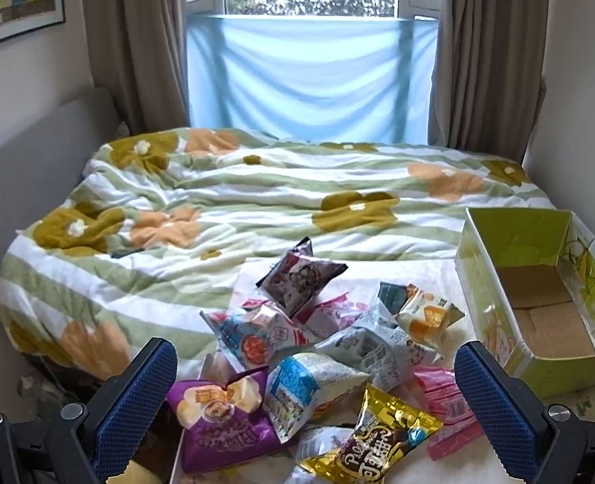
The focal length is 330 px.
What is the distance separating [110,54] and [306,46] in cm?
94.8

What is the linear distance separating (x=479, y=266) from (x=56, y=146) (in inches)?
54.08

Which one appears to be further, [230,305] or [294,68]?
[294,68]

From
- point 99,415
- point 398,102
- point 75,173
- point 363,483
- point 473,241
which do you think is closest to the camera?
point 99,415

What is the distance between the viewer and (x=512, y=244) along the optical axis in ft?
1.714

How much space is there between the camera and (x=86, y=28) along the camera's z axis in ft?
3.607

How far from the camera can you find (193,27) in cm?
129.6

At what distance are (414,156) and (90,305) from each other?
4.222 ft

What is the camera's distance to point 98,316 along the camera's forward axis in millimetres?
742

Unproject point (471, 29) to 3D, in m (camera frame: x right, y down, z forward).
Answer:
(0.720, -0.916, 1.044)

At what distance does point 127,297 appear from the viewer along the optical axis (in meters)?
0.808

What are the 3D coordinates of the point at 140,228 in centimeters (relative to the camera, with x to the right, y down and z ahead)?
(-51.8, -4.5, 99.8)

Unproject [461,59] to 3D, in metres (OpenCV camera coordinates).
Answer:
(0.695, -0.796, 1.141)

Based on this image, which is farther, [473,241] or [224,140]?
[224,140]

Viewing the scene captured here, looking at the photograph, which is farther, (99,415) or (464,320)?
(464,320)

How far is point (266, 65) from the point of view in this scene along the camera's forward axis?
1418 mm

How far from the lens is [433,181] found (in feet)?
3.600

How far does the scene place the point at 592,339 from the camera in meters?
0.375

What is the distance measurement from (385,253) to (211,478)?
70.0cm

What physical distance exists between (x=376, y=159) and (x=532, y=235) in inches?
31.12

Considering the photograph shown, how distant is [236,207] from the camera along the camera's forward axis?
3.606 feet

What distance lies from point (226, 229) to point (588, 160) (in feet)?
4.405

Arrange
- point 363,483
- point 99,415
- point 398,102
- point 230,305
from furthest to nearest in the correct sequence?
point 398,102
point 230,305
point 363,483
point 99,415
